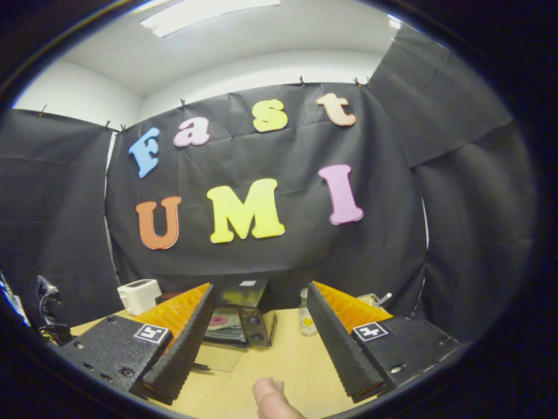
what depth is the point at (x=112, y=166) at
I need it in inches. 32.0
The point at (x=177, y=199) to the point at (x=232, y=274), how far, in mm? 514
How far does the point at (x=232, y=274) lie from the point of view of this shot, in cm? 78.7
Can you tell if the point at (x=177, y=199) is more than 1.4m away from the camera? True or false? False.
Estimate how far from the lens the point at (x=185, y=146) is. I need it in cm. 91.0
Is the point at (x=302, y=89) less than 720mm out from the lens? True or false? False.
